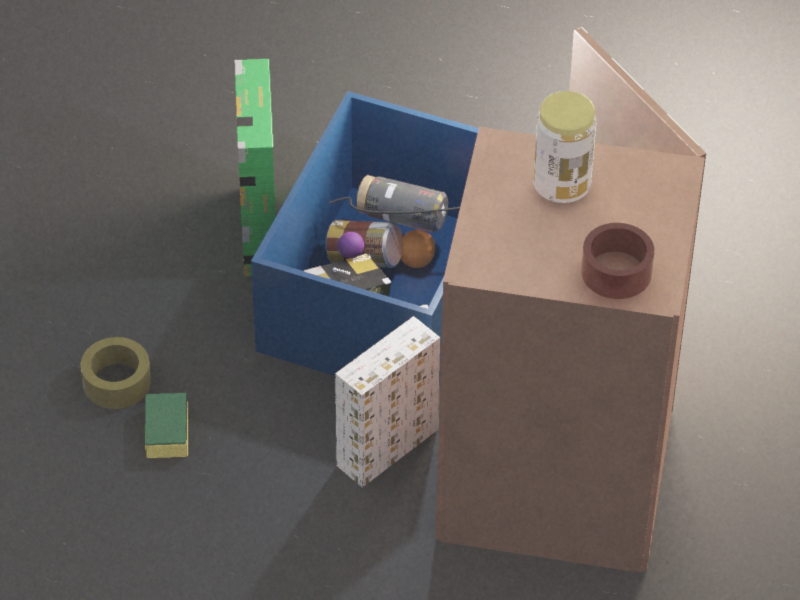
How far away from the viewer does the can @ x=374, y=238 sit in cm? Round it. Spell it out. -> four hundred fifty-two centimetres
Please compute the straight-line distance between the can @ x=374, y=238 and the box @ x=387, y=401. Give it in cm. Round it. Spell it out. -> forty centimetres
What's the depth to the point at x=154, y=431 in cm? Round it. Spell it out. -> four hundred thirty-four centimetres
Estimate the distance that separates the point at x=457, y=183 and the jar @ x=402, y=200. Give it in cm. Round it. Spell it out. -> fifteen centimetres
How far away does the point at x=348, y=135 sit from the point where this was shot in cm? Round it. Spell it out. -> four hundred sixty-one centimetres
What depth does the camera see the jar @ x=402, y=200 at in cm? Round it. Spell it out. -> four hundred fifty-one centimetres
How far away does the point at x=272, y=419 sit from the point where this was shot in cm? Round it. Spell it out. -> four hundred forty centimetres
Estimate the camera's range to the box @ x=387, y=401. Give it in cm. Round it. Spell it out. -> four hundred twenty-two centimetres
